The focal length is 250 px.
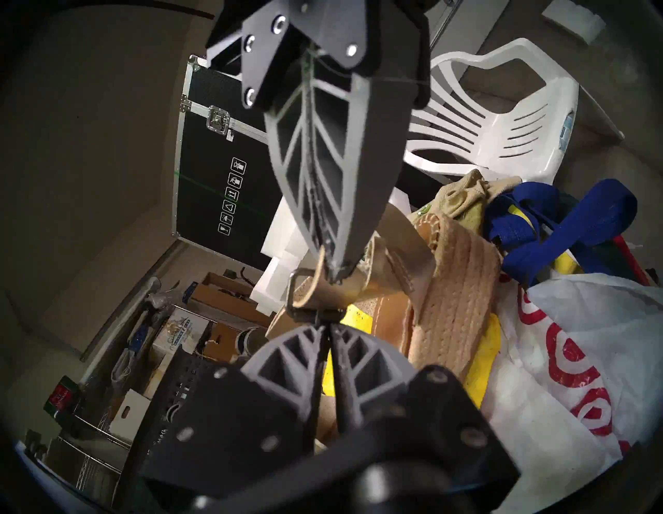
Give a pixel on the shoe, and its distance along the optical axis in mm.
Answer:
(455, 287), 148 mm

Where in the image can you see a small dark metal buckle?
[292,299]

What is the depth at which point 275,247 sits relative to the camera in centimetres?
126.4

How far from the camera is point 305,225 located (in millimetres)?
88

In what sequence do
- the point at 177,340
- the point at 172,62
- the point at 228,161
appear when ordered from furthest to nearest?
the point at 172,62
the point at 177,340
the point at 228,161

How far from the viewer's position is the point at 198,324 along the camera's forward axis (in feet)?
6.858

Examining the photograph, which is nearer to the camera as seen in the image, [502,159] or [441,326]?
[441,326]

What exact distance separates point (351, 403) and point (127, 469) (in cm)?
72.8

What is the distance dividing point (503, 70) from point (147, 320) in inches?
136.11

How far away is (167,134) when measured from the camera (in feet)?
9.151

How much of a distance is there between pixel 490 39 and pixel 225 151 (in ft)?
8.377

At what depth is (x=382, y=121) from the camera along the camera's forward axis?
0.061 m

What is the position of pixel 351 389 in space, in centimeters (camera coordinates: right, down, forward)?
(0.6, 4.1, 7.4)

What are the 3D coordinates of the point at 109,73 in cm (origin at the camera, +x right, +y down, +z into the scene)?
(-201.1, -164.9, 171.3)

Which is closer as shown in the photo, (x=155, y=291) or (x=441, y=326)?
(x=441, y=326)

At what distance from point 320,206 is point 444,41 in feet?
9.811

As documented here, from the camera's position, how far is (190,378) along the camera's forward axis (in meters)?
0.645

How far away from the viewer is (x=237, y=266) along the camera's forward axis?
309.5 cm

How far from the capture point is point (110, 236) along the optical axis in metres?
2.554
